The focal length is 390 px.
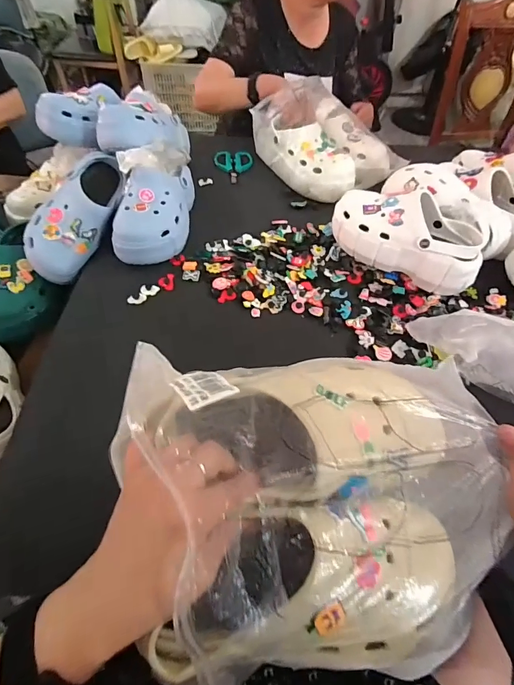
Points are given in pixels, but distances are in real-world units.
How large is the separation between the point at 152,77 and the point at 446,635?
108.95 inches

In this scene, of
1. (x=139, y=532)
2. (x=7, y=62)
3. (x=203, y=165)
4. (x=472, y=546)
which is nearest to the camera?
(x=139, y=532)

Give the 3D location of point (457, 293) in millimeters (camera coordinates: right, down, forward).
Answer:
(335, -84, 636)

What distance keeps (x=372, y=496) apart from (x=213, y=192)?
70.3 centimetres

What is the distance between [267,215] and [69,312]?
0.412m

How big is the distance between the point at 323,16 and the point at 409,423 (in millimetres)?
1149

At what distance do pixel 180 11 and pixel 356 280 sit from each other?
2266 millimetres

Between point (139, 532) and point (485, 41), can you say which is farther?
point (485, 41)

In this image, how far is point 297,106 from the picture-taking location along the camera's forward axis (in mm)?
819

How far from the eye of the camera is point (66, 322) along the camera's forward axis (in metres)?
0.575

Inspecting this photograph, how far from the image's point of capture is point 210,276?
2.154 feet

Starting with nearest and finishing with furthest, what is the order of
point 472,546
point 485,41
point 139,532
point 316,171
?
point 139,532 → point 472,546 → point 316,171 → point 485,41

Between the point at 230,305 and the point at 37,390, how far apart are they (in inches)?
11.57

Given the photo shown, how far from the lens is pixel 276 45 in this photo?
989 mm

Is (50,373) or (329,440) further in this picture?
(50,373)

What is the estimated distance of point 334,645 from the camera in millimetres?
276

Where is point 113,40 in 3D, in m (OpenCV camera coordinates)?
(-0.785, -1.660, 2.069)

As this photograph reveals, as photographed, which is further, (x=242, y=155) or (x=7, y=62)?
(x=7, y=62)

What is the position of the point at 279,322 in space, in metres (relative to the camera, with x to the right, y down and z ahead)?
(0.036, -0.034, 0.612)

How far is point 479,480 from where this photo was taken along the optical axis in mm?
328

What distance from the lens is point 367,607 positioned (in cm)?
27.5

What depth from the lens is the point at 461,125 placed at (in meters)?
1.622

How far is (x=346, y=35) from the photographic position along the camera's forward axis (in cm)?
105.6
